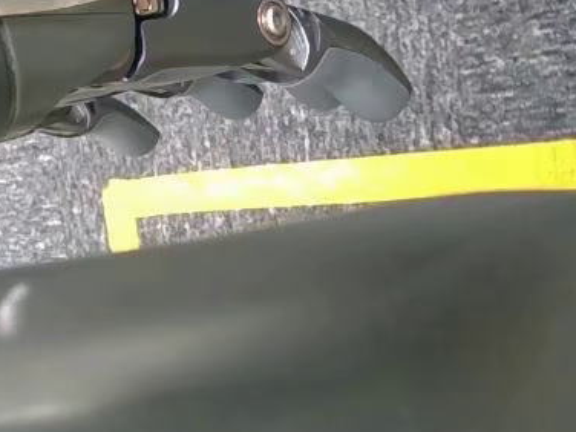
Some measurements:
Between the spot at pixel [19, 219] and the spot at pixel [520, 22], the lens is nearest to the spot at pixel [520, 22].
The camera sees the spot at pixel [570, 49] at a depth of 545 mm.
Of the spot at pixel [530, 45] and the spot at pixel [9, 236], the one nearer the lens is the spot at pixel [530, 45].
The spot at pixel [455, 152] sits 592 mm from the camera.
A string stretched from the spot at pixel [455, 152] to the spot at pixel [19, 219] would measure 535 mm.
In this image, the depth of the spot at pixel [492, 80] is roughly 571 mm.
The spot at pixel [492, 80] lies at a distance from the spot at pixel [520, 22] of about 49 mm.
